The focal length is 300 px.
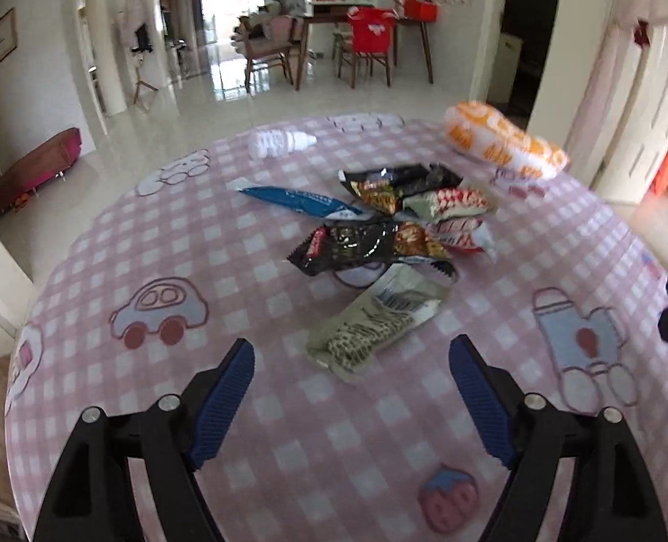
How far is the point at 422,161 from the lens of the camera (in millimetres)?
235

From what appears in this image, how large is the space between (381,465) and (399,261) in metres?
0.101

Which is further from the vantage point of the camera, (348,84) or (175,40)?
(175,40)

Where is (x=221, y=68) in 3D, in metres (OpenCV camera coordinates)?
(-1.592, -2.737, 3.200)

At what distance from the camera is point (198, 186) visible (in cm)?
21.7

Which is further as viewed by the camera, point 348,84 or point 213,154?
point 348,84

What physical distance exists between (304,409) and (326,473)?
0.029 meters

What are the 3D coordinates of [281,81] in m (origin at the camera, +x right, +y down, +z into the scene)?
(-0.553, -1.891, 2.539)

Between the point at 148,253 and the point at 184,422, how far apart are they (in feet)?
0.479

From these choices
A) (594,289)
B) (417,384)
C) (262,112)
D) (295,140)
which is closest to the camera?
(417,384)

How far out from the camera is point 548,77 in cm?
104.4

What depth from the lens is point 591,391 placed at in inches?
4.25

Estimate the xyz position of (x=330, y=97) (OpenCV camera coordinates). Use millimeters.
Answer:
(-43, -1418, 2160)

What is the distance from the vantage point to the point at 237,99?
89.10 inches

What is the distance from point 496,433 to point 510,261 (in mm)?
131

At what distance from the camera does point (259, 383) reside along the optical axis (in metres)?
0.124

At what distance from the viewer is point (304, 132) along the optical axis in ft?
0.879

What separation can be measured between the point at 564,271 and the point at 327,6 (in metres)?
4.168

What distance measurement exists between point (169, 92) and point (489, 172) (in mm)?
3893

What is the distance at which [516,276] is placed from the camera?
0.159 m

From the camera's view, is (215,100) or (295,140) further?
(215,100)

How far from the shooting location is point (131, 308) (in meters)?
0.148

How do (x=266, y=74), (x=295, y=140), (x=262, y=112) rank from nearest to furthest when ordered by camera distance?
(x=295, y=140) < (x=262, y=112) < (x=266, y=74)
